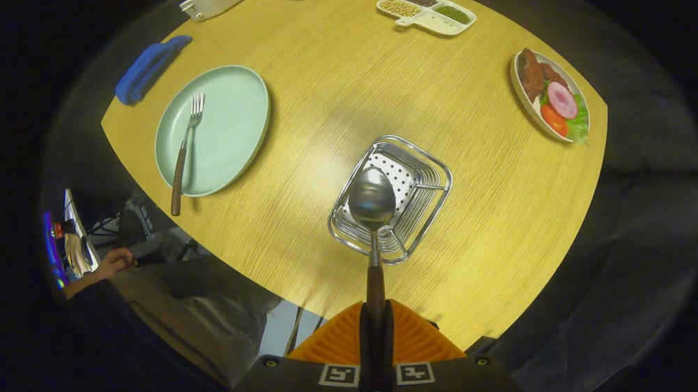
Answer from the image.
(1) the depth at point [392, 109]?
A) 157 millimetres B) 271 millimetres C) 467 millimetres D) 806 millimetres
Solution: B
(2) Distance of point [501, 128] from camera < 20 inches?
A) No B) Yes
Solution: B
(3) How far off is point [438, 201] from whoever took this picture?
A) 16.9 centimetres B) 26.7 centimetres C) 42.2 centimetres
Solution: B
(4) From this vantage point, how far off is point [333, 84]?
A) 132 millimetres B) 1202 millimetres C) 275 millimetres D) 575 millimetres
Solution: C
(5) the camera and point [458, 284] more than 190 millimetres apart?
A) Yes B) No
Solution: A
